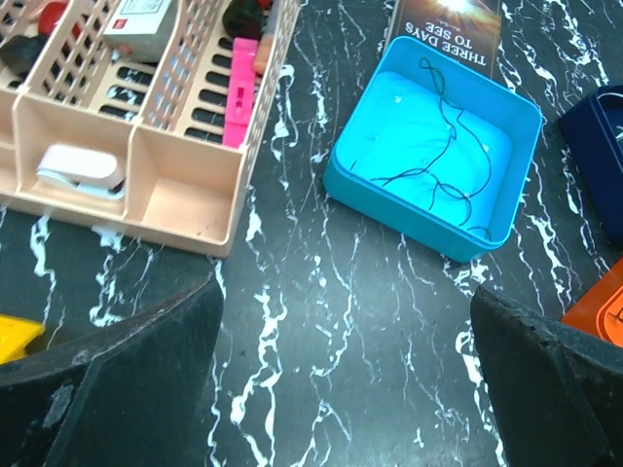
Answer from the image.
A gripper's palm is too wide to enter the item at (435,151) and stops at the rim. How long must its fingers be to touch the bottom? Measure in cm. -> 5.5 cm
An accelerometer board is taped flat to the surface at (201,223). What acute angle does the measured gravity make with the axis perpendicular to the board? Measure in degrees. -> 1°
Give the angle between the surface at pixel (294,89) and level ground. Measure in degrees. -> 0°
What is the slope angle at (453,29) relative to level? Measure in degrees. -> 3°
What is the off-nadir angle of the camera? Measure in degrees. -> 21°
